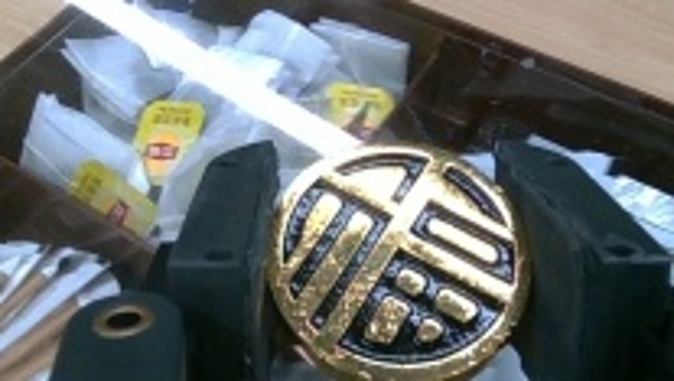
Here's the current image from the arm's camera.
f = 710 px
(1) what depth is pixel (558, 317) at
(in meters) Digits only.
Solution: 0.080
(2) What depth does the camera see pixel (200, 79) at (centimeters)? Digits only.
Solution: 26.1
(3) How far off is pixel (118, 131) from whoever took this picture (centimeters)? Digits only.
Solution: 25.7
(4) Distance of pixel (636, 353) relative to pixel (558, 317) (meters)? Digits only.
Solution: 0.009
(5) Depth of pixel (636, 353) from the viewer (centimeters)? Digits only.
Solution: 7.5
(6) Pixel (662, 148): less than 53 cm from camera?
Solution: yes
